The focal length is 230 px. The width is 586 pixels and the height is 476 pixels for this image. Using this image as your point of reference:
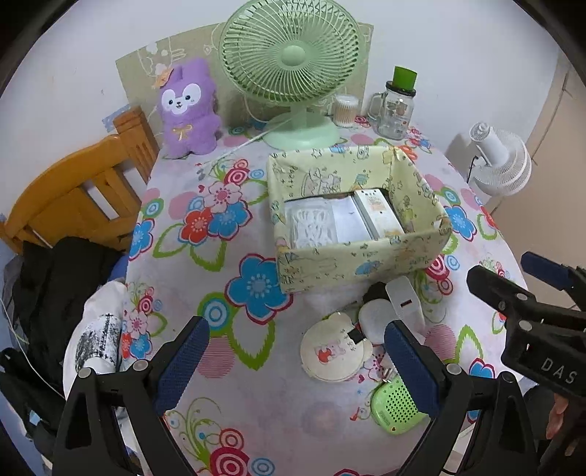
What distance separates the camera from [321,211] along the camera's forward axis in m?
0.300

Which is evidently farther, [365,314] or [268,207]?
[268,207]

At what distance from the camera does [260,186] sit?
1.219ft

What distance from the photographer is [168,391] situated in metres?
0.063

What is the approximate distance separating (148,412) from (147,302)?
278 mm

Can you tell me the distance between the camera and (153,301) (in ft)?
0.877

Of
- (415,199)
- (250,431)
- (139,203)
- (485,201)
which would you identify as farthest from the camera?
(485,201)

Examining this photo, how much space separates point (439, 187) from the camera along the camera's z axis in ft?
1.253

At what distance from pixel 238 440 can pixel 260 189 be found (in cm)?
37.2

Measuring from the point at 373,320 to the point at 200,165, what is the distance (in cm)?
42.5

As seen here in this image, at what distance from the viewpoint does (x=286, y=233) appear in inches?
8.36

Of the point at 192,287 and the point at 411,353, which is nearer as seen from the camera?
the point at 411,353

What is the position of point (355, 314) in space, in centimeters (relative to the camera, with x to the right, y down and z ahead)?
(7.3, 7.2, 26.2)

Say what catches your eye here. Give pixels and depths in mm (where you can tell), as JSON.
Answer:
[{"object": "wooden chair", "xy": [73, 194]}, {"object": "yellow-green patterned box", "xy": [351, 253], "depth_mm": 202}, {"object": "cotton-swab jar", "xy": [345, 110], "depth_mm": 443}, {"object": "green desk fan", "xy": [293, 69], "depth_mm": 239}, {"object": "purple plush", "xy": [189, 106], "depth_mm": 341}, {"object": "glass mug jar", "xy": [397, 106]}]

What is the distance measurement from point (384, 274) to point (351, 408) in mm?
168

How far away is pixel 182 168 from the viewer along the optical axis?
1.352 feet

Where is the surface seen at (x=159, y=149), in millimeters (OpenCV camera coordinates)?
(-357, -278, 465)

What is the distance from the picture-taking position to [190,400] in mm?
206
